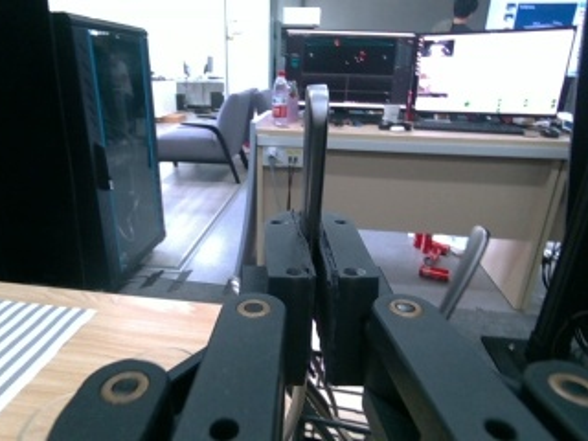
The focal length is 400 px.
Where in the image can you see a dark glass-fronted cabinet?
(118, 146)

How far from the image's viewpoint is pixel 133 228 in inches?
74.36

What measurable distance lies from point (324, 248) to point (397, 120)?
1844mm

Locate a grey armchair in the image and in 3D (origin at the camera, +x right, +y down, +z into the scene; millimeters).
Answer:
(206, 138), at (-739, -690, 3333)

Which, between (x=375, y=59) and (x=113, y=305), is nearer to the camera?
(x=113, y=305)

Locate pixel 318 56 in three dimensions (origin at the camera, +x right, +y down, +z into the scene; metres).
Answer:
(0.113, -0.764, 1.858)

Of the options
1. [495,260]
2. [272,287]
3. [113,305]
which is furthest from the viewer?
[495,260]

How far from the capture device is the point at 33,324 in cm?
52.9

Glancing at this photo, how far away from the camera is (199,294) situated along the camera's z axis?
1821 mm

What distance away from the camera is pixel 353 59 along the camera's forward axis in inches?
73.53

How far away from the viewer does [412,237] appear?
8.295ft

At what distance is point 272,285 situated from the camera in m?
0.080

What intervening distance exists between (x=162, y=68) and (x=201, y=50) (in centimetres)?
52.1

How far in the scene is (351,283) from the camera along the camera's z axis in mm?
78

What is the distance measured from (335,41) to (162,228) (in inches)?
52.08

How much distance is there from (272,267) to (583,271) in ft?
4.845

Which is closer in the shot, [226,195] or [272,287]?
[272,287]

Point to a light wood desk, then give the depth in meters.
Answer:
(418, 173), 1.640 meters

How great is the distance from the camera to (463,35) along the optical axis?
1794 mm

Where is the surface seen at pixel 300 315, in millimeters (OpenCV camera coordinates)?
(1, 19, 82)

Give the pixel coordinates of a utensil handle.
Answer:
(313, 153)
